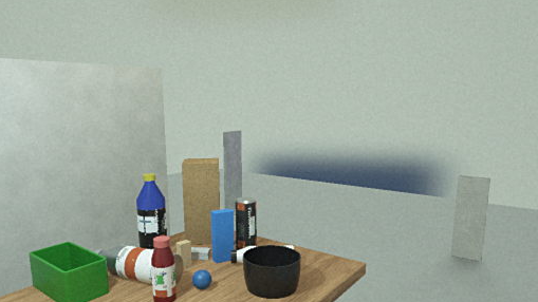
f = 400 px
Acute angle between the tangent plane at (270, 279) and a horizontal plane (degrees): 87
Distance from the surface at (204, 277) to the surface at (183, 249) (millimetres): 127
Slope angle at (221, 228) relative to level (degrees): 90
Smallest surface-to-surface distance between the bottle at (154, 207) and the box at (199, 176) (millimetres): 51
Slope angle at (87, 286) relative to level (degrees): 90
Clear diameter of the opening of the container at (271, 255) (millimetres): 112
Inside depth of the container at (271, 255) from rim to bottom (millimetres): 61
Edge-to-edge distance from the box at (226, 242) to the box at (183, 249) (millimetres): 55
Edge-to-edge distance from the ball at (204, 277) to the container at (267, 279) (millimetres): 65
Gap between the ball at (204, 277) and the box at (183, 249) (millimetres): 89
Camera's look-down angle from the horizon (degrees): 7
